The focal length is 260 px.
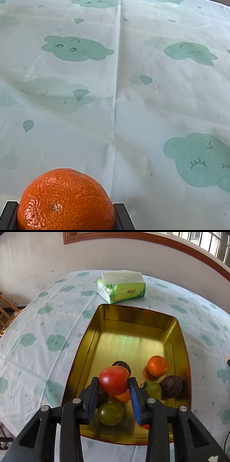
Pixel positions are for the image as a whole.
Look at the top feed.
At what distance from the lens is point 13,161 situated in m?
0.138

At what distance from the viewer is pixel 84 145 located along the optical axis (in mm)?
155

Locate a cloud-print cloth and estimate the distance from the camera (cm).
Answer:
(106,92), 19.4 cm

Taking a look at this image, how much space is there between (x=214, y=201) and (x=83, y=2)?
289 mm

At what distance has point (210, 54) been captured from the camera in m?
0.274

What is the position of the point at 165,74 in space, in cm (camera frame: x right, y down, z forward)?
(4.5, -3.5, 22.6)

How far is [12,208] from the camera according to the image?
9.9 centimetres

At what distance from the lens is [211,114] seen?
7.77 inches

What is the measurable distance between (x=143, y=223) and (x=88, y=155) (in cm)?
5.0

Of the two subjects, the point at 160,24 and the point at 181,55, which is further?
the point at 160,24

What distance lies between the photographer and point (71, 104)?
17.9cm

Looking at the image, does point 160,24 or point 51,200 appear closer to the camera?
point 51,200

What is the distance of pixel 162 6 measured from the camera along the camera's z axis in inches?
14.11

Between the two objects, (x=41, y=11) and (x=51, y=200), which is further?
(x=41, y=11)

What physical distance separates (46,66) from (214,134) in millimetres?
140

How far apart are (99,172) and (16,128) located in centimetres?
5.9

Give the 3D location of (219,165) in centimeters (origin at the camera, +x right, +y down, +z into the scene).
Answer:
(6.9, 3.0, 16.1)

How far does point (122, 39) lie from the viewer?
26.0cm

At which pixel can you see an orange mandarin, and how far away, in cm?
(66, 214), 9.1 cm
